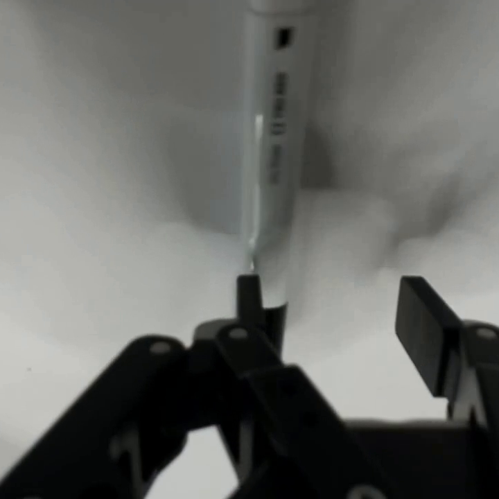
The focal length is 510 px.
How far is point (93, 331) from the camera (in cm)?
21.7
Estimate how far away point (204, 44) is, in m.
0.140
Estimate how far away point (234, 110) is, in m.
0.152
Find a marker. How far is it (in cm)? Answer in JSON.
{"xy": [279, 118], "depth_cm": 14.7}
